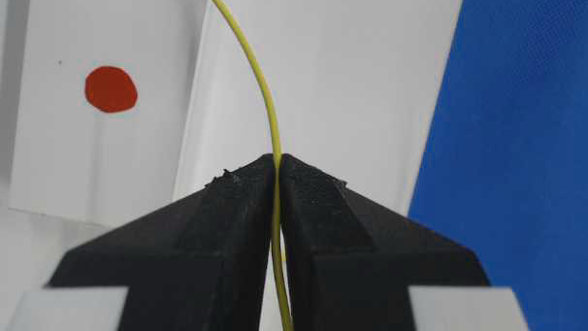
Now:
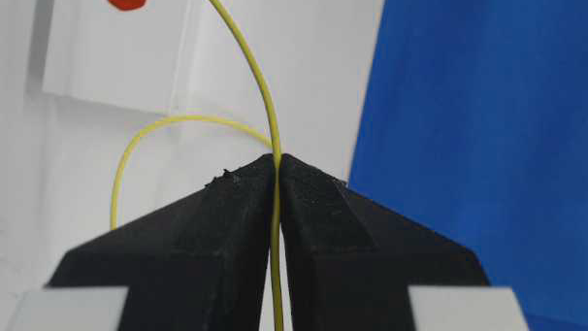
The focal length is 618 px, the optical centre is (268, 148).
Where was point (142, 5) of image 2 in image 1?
[131, 106]
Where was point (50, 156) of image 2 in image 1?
[26, 272]
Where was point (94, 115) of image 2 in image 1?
[77, 224]
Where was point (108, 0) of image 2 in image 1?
[87, 100]
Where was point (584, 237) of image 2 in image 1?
out of view
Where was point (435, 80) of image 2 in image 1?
[497, 176]
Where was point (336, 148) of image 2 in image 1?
hidden
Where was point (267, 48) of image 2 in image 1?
[290, 144]
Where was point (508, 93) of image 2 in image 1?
[586, 192]
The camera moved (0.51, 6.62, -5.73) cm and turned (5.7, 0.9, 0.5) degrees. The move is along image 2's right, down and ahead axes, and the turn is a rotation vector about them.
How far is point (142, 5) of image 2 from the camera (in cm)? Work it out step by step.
Match in image 1: (131, 106)
Lens distortion: small
Corrected for the turn = (131, 106) rotated by (-5.7, -0.9, -0.5) degrees = (121, 169)
Parallax in y = 169 - 5 = 164 px
Pixels from centre = 169 - 148 = 21 px
Depth = (focal length * move down - pixels from centre * move ahead) / parallax = (618 * 6.62 - 21 * (-5.73)) / 164 = (4091.16 - (-120.33)) / 164 = 4211.49 / 164 = 25.7 cm
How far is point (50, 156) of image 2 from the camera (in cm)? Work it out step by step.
Match in image 1: (26, 272)
Lens distortion: small
Corrected for the turn = (26, 272) rotated by (-5.7, -0.9, -0.5) degrees = (10, 341)
Parallax in y = 341 - 156 = 185 px
Pixels from centre = 341 - 148 = 193 px
Depth = (focal length * move down - pixels from centre * move ahead) / parallax = (618 * 6.62 - 193 * (-5.73)) / 185 = (4091.16 - (-1105.89)) / 185 = 5197.05 / 185 = 28.1 cm
